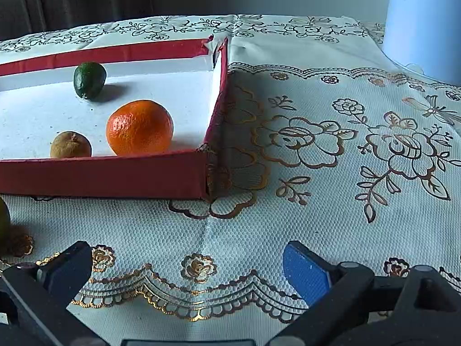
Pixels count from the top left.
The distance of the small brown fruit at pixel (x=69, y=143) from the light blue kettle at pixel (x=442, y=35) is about 39.6 cm.
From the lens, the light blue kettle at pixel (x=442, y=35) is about 28.5 cm away.
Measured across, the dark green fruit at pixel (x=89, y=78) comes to 3.0 cm.
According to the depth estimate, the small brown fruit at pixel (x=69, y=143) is 21.0 cm from the camera.
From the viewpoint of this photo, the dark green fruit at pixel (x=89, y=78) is 29.9 cm away.
